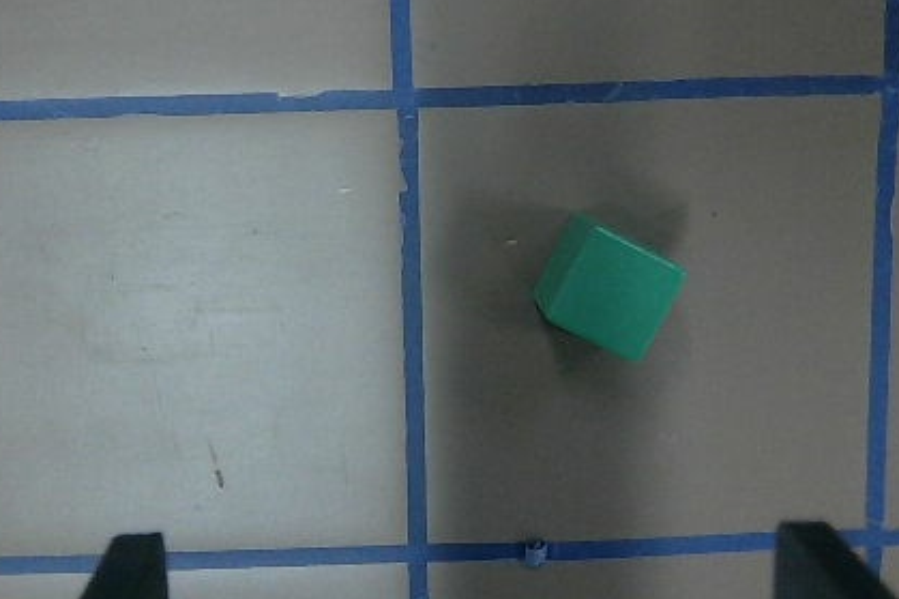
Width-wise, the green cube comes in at 59 mm.
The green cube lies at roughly 452 mm from the camera.
